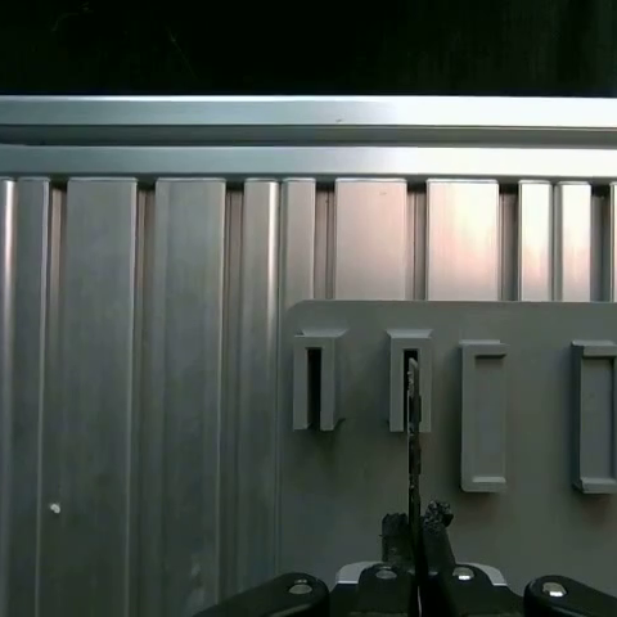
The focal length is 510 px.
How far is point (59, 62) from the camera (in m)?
1.063
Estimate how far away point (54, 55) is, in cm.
106.4
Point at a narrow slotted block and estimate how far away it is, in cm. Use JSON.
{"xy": [483, 363], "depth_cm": 20.3}
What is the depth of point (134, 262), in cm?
22.2
